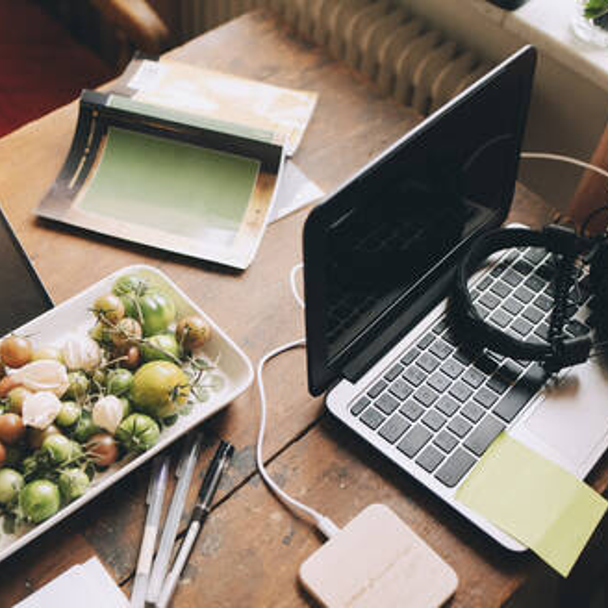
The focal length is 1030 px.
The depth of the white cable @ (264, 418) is 773mm.
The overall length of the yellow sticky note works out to 94mm.
